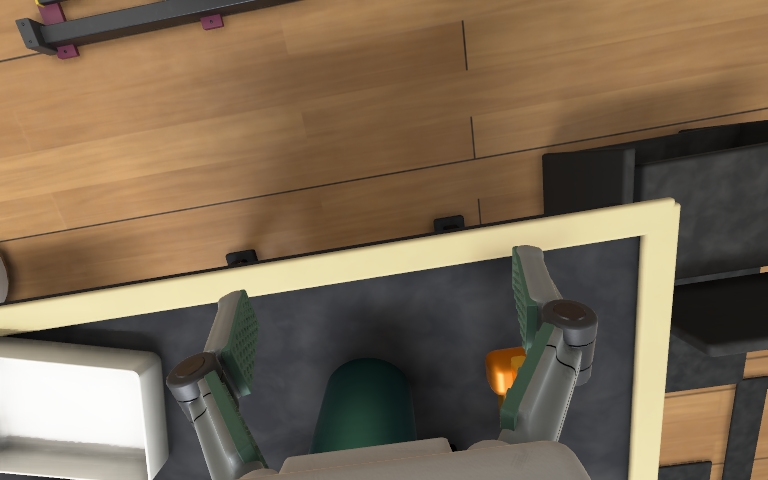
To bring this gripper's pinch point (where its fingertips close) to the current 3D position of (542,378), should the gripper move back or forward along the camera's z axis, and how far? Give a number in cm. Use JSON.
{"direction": "back", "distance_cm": 7.8}

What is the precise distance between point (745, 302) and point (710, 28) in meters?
0.800

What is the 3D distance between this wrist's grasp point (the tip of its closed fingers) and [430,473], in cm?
10.8

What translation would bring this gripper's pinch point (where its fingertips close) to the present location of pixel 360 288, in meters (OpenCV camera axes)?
(-0.020, 0.020, 0.119)

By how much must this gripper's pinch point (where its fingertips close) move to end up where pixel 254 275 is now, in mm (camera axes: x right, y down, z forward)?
(-115, 7, 107)

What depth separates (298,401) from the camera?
0.307 meters

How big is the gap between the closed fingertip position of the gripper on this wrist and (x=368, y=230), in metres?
0.846

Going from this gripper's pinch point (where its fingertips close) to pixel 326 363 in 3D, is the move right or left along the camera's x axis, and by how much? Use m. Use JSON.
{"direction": "left", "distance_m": 0.056}

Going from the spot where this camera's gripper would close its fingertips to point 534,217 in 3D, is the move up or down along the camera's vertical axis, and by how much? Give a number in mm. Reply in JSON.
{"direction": "up", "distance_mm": 47}

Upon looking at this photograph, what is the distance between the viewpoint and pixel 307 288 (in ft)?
0.903

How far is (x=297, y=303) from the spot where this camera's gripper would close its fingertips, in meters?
0.151

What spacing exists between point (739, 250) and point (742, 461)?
1.278 m

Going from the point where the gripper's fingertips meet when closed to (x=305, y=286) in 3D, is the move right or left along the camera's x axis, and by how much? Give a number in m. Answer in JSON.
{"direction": "left", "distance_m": 0.069}

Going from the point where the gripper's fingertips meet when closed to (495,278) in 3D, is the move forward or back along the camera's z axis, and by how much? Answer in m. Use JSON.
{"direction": "forward", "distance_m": 0.115}

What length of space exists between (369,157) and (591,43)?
0.729 m

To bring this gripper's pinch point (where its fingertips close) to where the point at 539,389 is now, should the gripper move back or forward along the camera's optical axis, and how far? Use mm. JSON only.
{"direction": "back", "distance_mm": 80}

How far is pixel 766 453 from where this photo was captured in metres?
1.231

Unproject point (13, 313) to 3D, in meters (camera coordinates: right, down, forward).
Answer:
(-0.348, 0.069, 0.274)

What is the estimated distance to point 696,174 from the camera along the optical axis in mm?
616

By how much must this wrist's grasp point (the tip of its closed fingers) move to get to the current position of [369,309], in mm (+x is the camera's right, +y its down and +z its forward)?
(-12, 42, 124)
